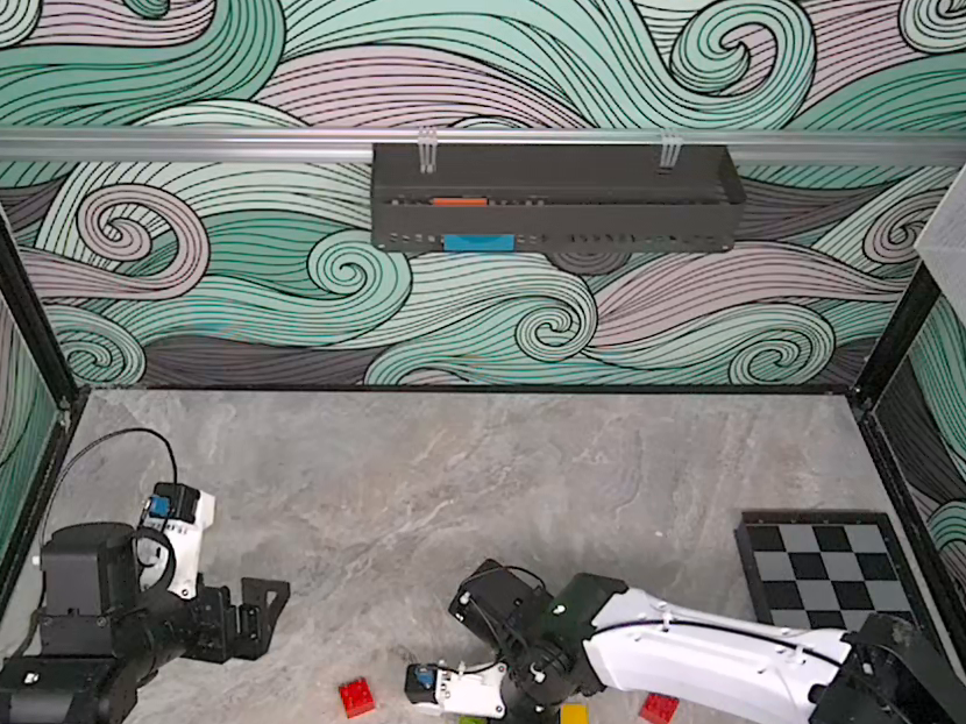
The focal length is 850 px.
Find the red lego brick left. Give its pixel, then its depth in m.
(356, 697), 0.911 m
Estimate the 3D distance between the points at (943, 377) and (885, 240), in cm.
19.7
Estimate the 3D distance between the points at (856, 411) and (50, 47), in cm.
113.8
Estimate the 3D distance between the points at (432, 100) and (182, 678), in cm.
70.6
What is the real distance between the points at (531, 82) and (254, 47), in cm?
30.3
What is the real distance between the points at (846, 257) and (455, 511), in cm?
61.3
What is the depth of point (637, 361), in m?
1.24
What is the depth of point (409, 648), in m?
0.98
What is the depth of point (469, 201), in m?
0.97
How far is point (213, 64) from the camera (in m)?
0.92
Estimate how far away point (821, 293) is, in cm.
117.1
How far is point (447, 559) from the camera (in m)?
1.05
